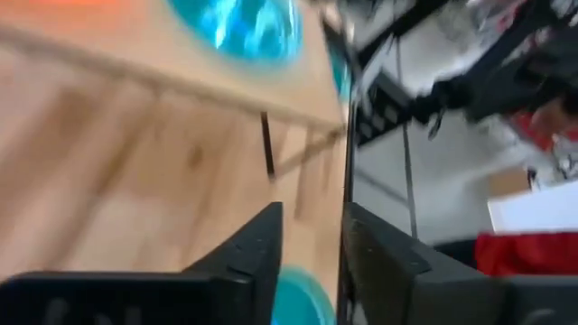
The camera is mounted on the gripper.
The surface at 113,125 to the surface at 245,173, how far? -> ~16.1 centimetres.
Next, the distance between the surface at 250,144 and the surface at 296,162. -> ~7.9 centimetres.
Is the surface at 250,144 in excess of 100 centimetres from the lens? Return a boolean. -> False
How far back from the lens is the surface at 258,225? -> ~8.2 centimetres.
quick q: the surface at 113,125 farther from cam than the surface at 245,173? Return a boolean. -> False
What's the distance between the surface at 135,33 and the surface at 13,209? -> ~18.1 centimetres.
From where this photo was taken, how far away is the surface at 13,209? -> ~24.4 centimetres.
